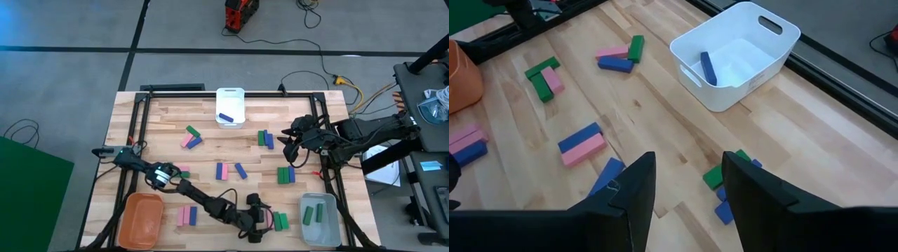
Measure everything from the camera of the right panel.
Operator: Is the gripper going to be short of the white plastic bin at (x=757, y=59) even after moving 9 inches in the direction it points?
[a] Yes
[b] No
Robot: a
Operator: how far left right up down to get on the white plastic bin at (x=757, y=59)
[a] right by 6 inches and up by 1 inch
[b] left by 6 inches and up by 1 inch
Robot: a
